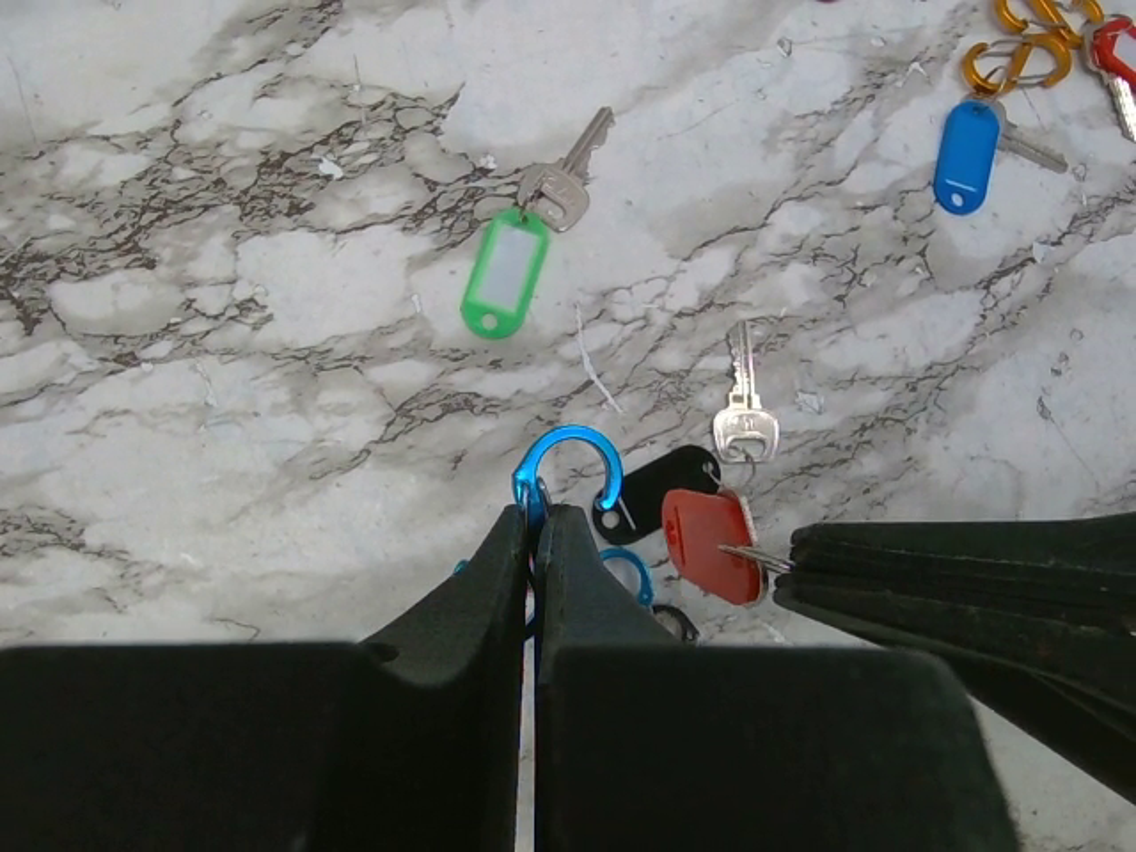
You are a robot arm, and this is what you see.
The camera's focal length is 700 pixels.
If the green-tagged key at (515, 247) got shoved away from the bare silver key at (742, 421), would it move to the right from the camera's view?

No.

For someone facing the camera, would it be right to tell them the orange carabiner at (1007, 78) is on their left compared to the green-tagged key at (515, 247)?

Yes.

If the image were spun half a turn in its own plane, would the orange carabiner lie to the right or left of the bare silver key at (742, 421)?

Left.

Turn the image a quarter turn anticlockwise: which of the green-tagged key at (515, 247) or the orange carabiner is then nearer the left-hand edge?

The orange carabiner.

